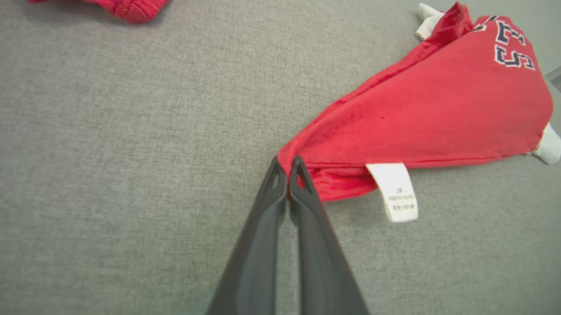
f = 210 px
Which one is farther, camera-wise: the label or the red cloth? The red cloth
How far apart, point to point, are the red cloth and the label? 8.4 cm
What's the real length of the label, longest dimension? 3.2 cm
